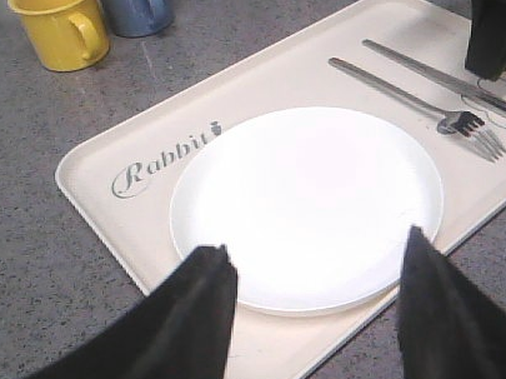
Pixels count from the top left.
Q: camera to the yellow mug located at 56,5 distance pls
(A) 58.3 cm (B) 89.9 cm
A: (A) 58.3 cm
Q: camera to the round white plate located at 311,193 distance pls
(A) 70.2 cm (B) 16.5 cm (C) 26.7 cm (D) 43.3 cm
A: (D) 43.3 cm
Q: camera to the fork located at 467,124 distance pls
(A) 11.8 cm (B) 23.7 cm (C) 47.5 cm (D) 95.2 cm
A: (C) 47.5 cm
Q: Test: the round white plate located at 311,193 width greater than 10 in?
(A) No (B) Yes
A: (A) No
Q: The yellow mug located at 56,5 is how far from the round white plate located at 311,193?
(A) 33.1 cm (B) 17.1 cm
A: (A) 33.1 cm
